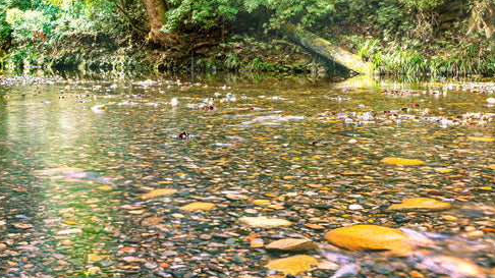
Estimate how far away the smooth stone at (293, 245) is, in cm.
227.5
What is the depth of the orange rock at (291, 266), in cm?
209.8
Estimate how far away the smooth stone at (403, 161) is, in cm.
389.6
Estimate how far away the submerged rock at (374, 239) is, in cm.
233.2
